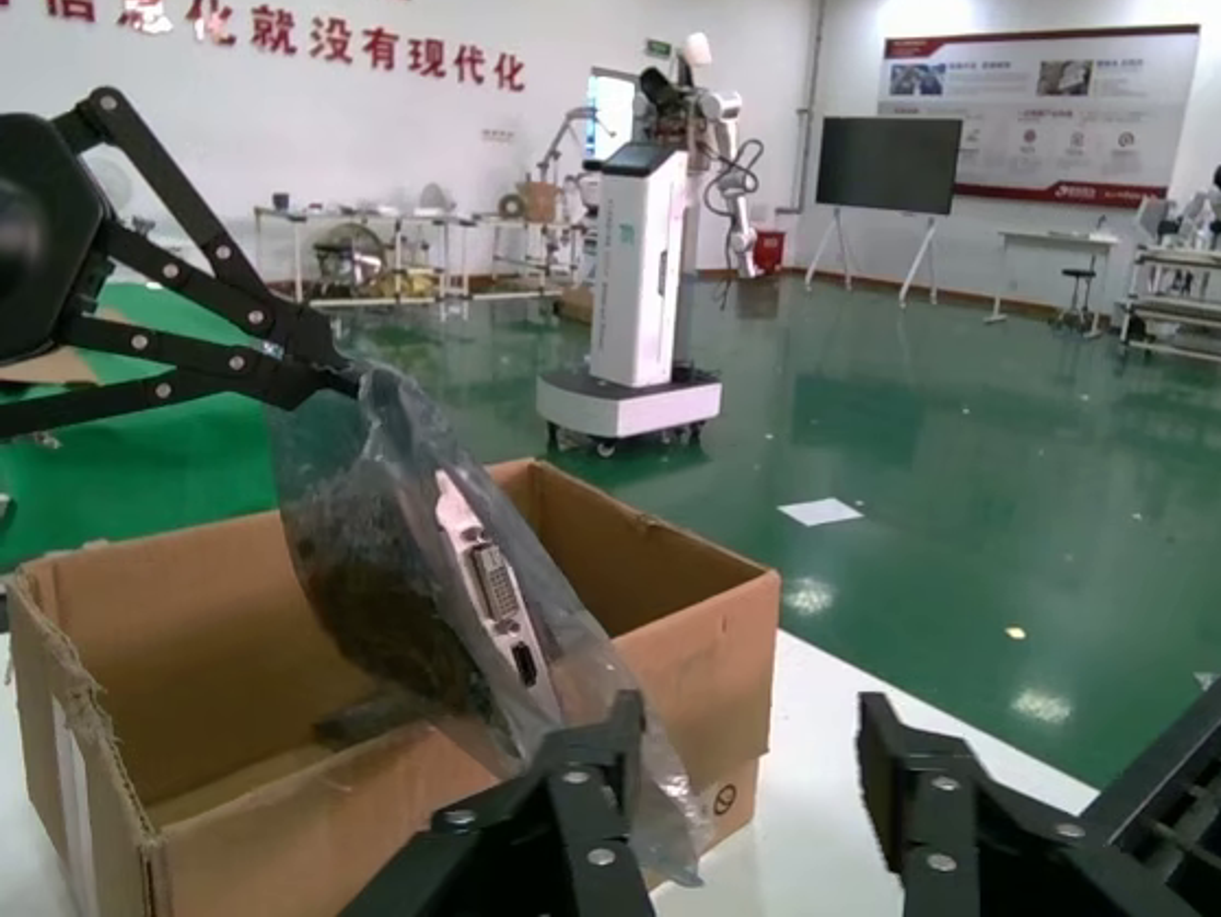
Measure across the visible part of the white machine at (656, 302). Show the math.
Actual size ≈ 143.8 cm
Edges: (612, 454), (718, 95)
Apparent size = √((718 − 612)² + (454 − 95)²) = 374 px
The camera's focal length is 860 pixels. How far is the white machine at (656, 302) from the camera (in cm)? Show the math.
Depth = focal length × actual size ÷ apparent size = 860 × 143.8 ÷ 374 = 330.7 cm
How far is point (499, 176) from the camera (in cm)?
670.3
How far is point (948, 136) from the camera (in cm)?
720.2
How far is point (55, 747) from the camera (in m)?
0.38
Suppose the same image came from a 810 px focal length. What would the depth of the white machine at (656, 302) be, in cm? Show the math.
Depth = focal length × actual size ÷ apparent size = 810 × 143.8 ÷ 374 = 311.4 cm
